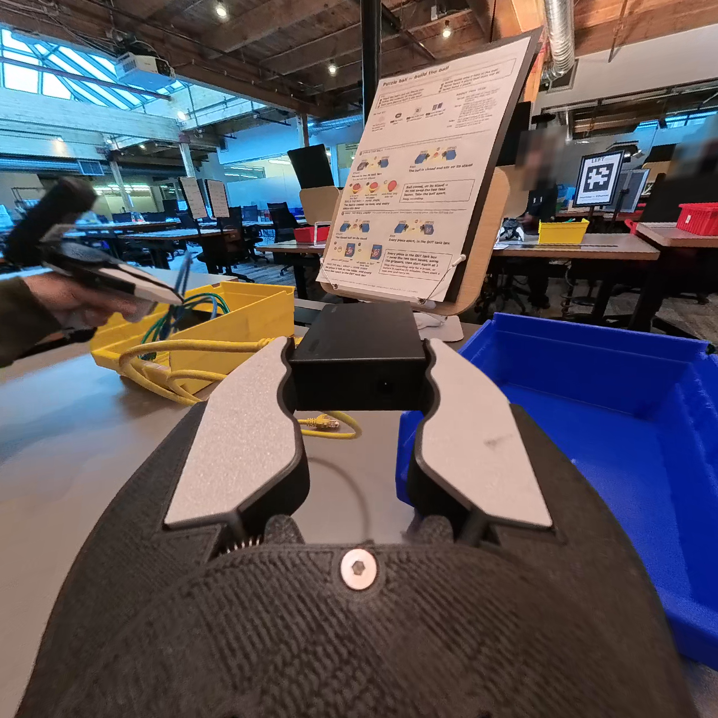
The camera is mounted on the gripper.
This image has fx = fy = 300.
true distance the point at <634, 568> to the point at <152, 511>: 4 in
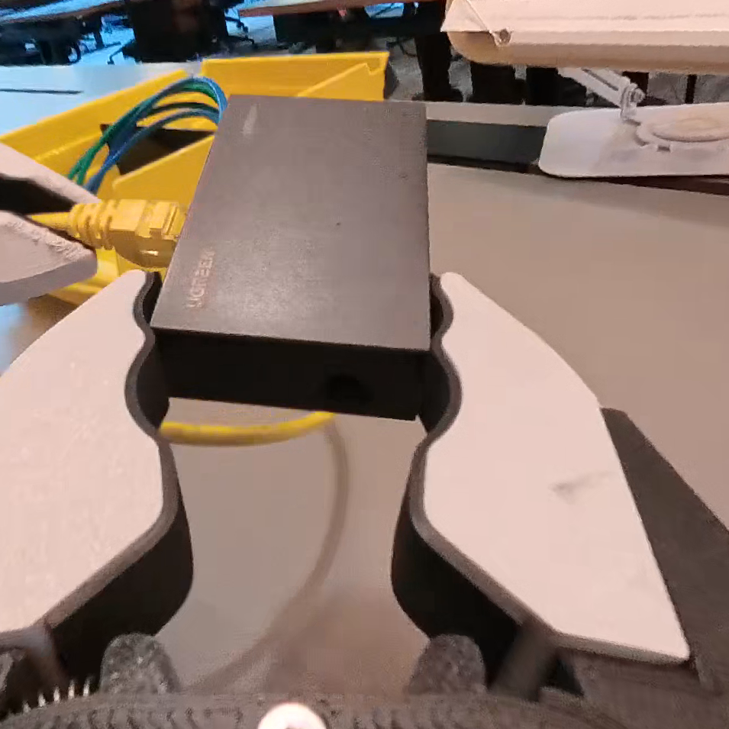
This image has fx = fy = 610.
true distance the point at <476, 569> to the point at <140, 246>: 4 in
